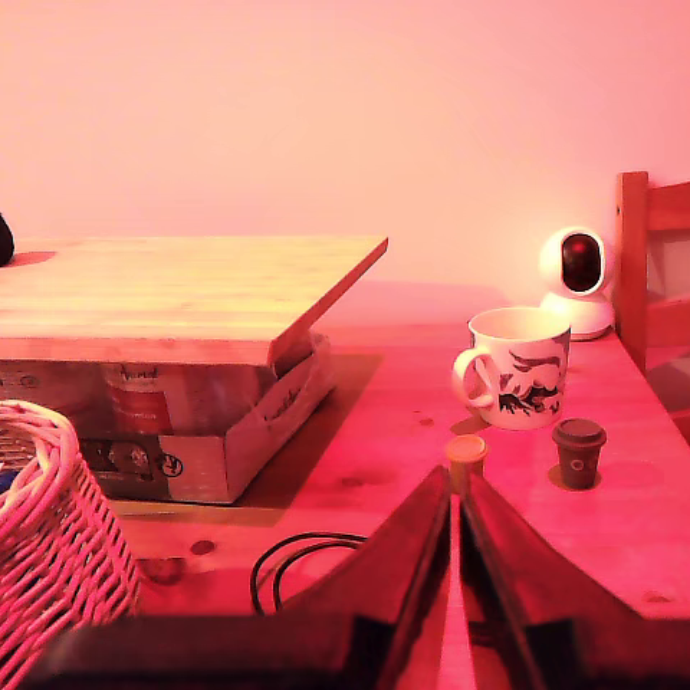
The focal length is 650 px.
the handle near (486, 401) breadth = 4 centimetres
